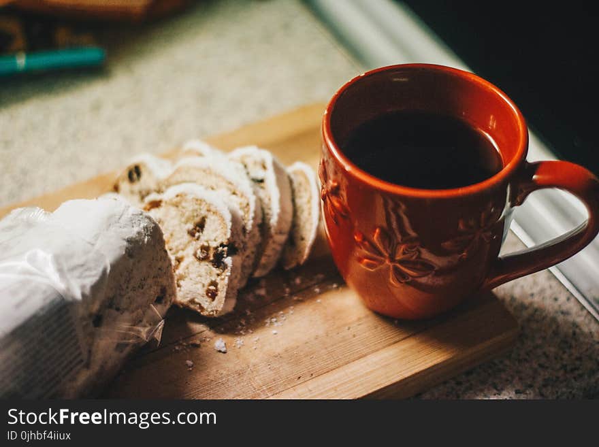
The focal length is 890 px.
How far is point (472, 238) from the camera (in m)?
0.39
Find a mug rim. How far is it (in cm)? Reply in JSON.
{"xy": [426, 192], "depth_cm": 37.2}
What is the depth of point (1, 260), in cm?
38.9
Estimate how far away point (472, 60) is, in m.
0.56
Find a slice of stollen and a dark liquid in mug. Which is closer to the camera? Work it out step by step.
Slice of stollen: pixel (270, 202), depth ≈ 46.5 cm
Dark liquid in mug: pixel (423, 150), depth ≈ 41.9 cm
Compare the depths: 41.9 < 46.5
Closer to the camera: dark liquid in mug
